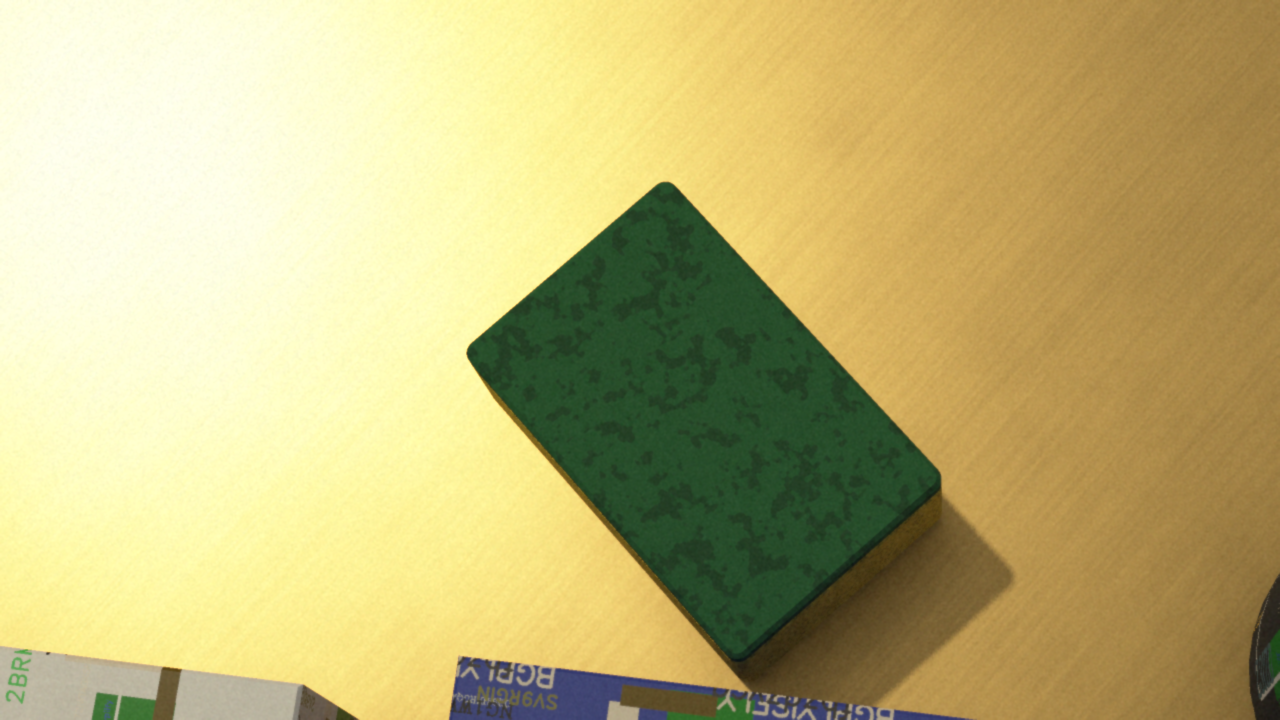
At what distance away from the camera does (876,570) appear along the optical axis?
603 mm

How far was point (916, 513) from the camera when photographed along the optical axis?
583 mm

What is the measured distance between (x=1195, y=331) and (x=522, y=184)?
154 mm

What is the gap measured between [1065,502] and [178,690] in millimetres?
194

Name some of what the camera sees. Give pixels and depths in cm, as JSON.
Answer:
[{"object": "sponge", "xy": [708, 430], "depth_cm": 58.4}]

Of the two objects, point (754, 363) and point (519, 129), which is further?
point (519, 129)

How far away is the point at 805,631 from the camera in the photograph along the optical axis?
600mm

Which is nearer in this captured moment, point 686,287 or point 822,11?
point 686,287

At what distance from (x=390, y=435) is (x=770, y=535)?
0.099 metres

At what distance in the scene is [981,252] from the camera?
24.60 inches

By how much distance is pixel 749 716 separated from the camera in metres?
0.527

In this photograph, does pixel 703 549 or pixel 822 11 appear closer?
pixel 703 549

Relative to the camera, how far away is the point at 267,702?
552mm

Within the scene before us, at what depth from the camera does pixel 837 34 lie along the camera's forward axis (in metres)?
0.641

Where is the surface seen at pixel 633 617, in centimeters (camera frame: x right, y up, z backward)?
(-0.1, -5.6, -61.3)

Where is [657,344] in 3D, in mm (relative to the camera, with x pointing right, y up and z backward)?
(4, 3, -589)

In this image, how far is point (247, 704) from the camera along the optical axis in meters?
0.552

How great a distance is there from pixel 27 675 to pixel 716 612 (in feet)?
0.453
